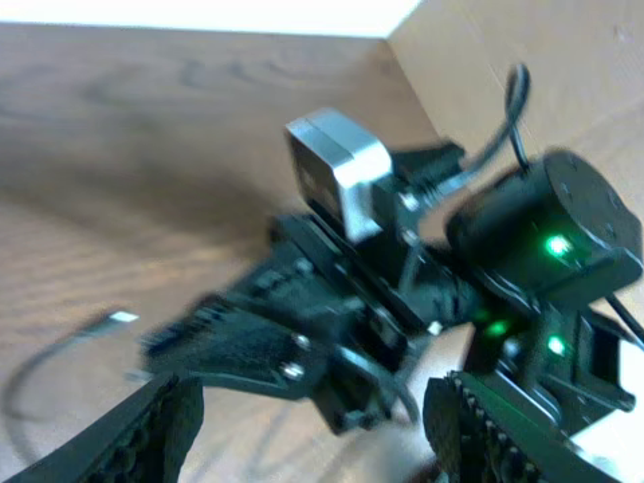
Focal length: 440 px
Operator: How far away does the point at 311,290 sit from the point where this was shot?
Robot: 0.19 m
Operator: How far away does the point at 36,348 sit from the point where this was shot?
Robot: 0.39 m
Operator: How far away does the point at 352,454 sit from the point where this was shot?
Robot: 0.55 m
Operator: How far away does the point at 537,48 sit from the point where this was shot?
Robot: 0.80 m
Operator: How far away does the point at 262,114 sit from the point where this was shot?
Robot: 0.67 m
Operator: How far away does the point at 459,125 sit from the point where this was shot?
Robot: 0.93 m
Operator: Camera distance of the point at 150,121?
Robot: 0.55 m
